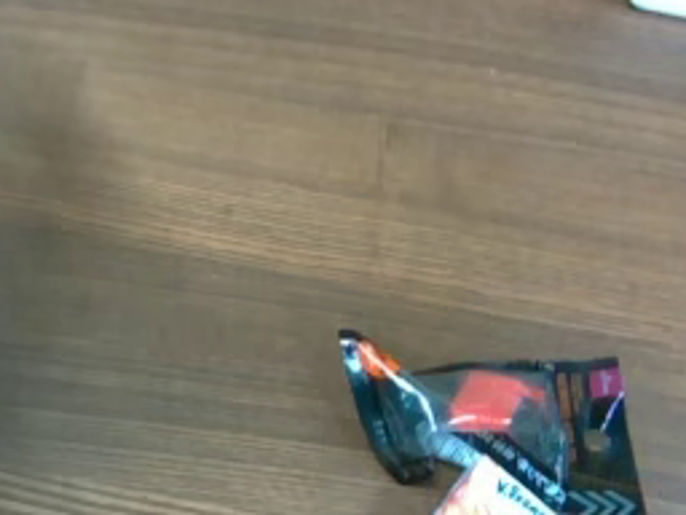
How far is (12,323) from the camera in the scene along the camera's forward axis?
378 millimetres

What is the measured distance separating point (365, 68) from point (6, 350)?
0.829ft

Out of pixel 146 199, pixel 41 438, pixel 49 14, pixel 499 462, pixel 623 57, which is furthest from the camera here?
pixel 623 57

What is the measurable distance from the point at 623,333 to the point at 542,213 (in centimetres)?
7.3

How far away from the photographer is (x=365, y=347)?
1.270ft

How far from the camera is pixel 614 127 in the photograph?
528 mm

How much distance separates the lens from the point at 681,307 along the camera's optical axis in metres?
0.483

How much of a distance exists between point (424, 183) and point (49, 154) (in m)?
0.194

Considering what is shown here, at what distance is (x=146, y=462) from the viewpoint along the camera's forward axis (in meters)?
0.367

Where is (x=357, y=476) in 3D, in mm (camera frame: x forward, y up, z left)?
(392, -97, -6)

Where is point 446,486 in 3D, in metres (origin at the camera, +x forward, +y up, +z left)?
(0.401, -0.103, -0.044)

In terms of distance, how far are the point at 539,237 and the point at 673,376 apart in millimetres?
92

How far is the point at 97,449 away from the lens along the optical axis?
364mm

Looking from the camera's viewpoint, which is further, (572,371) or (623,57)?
(623,57)

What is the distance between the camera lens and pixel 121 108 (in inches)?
17.62

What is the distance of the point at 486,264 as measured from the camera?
1.518 ft

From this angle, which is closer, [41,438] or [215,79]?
[41,438]

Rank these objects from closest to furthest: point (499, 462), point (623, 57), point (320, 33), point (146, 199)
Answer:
point (499, 462)
point (146, 199)
point (320, 33)
point (623, 57)

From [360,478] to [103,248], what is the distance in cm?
16.1

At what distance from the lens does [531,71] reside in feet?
1.746

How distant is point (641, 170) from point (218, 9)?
9.70 inches

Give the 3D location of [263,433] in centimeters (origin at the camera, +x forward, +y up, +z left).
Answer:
(38.9, -7.9, 3.6)
